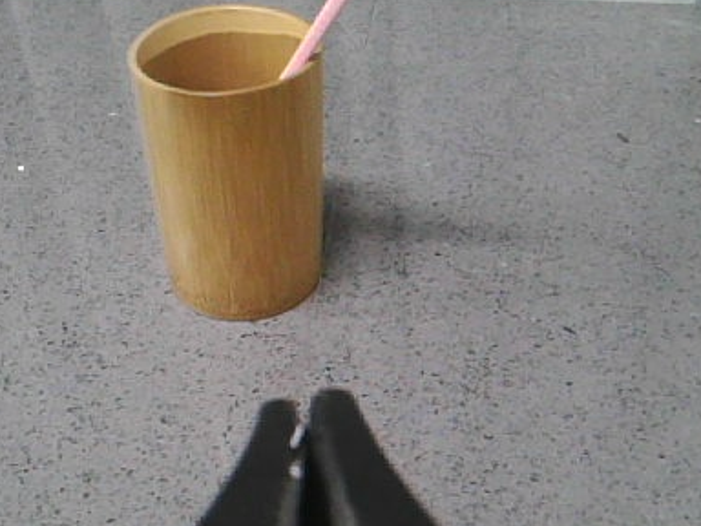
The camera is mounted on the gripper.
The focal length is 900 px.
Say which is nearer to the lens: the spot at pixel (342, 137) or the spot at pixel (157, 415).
the spot at pixel (157, 415)

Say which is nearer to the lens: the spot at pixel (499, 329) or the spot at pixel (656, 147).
the spot at pixel (499, 329)

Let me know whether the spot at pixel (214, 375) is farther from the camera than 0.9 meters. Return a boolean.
False

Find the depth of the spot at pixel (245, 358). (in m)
That's 0.417 meters.

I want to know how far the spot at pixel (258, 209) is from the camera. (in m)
About 0.388 meters from the camera.

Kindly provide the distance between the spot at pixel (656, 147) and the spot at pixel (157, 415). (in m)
That's roughly 0.340 meters.

